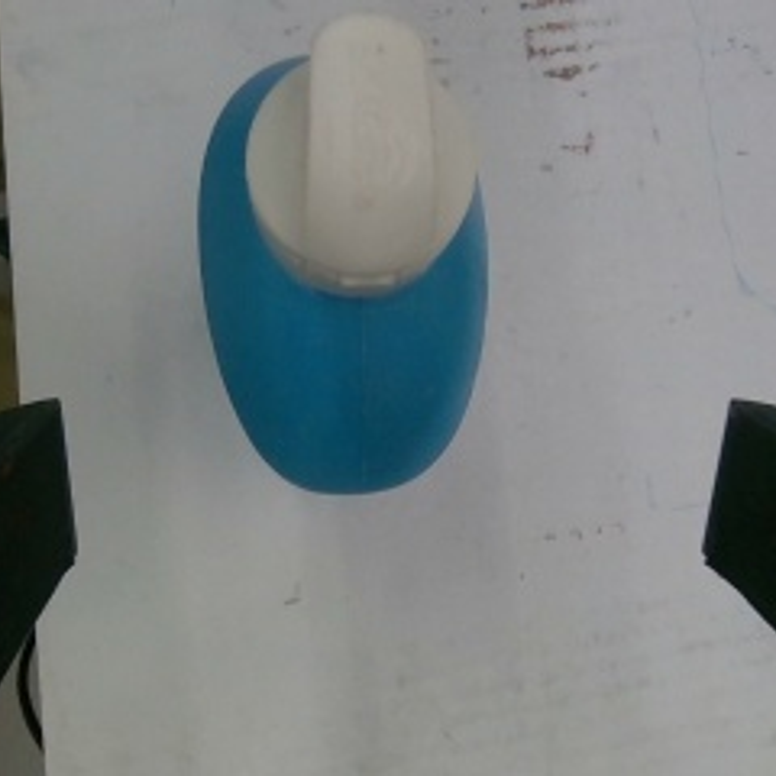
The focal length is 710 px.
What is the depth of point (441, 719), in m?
0.28
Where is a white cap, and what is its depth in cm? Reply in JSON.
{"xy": [360, 140], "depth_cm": 9.1}
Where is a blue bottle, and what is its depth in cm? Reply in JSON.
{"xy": [344, 282], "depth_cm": 10.1}
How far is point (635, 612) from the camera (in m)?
0.28
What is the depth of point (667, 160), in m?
0.30
